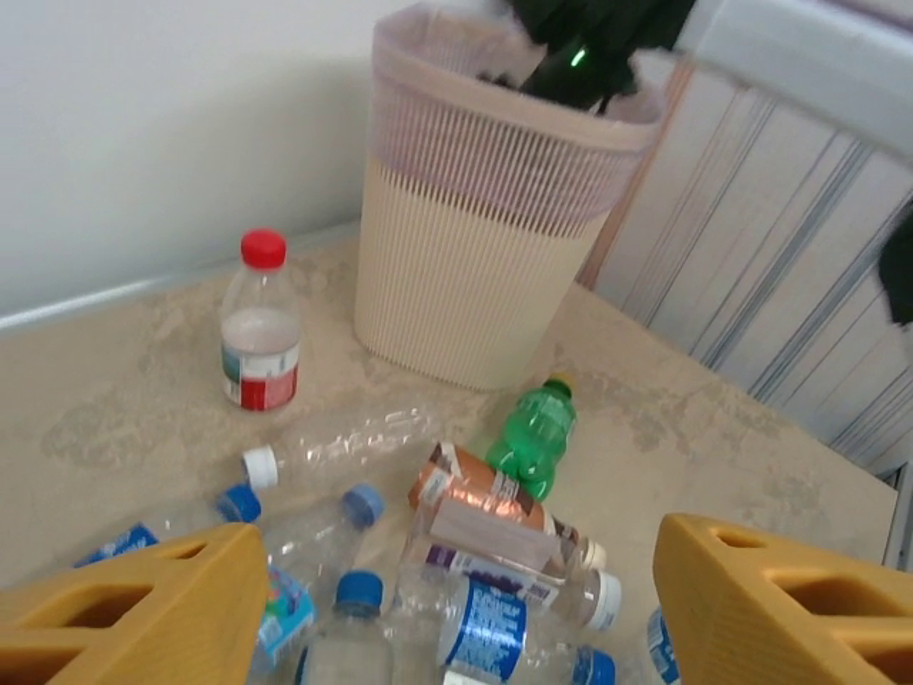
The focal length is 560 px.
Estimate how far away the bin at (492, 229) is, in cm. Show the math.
True size ~ 21.4 cm
Edges: (368, 150), (587, 256)
Size in the image = sqrt((587 - 368)**2 + (256 - 150)**2) = 243 px
Depth = focal length * true size / size in the image = 560 * 21.4 / 243 = 49.3 cm
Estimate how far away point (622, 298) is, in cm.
86.4
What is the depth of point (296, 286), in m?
0.659
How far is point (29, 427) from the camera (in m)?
0.438
